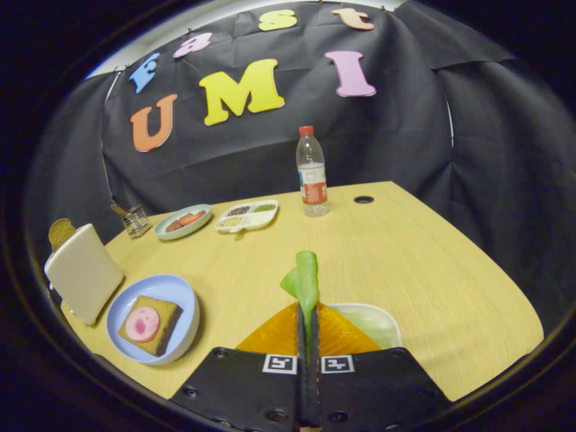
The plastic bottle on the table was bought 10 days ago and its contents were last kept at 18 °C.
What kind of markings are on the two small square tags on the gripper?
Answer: They have black-and-white blocky square patterns, like printed tracking markers.
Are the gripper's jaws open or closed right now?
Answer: Closed, around something green
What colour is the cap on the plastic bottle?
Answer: Red
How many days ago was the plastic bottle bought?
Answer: 10 days ago
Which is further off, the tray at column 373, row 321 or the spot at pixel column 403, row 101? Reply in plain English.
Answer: The spot at pixel column 403, row 101 is further away.
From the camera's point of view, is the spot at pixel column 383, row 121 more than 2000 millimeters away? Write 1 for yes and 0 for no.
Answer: 0
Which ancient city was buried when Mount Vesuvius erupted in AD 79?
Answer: Pompeii was buried by the eruption, along with nearby towns such as Herculaneum.
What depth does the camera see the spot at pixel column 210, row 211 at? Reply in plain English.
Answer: About 583 millimeters from the camera.
